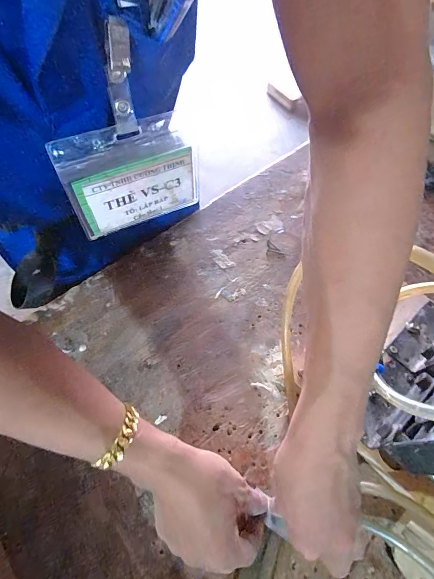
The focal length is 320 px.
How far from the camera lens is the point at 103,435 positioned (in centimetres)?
23.6

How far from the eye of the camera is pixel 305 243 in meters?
0.226

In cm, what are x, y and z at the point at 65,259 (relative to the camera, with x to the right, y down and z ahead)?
(-19.3, -3.8, 41.1)

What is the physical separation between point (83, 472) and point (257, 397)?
0.198m

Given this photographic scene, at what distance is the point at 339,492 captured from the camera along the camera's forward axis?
0.232 metres

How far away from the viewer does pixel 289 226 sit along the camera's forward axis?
0.496 meters

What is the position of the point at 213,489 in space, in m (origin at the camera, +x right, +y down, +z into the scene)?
(-0.002, 0.157, 0.253)

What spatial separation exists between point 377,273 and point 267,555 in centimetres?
27.4

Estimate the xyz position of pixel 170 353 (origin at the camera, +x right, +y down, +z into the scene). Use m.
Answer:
(-0.057, 0.078, 0.395)

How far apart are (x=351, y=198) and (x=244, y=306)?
259 mm

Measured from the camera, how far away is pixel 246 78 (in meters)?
2.140

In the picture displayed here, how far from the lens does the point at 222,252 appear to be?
470 mm

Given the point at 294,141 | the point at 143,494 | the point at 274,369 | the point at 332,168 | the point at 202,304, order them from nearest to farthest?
the point at 332,168, the point at 143,494, the point at 274,369, the point at 202,304, the point at 294,141

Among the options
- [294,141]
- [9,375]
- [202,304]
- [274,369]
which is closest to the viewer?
[9,375]

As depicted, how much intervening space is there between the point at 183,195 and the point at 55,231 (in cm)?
20.2

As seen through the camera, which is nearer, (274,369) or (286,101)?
(274,369)

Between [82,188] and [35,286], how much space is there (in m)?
0.208

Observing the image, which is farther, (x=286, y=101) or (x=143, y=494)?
(x=286, y=101)

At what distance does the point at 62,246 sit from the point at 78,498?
11.00 inches

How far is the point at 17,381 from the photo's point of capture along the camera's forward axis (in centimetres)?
22.2

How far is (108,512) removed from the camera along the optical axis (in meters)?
0.315

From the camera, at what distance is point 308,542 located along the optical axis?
0.232m

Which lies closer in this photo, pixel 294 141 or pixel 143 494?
pixel 143 494
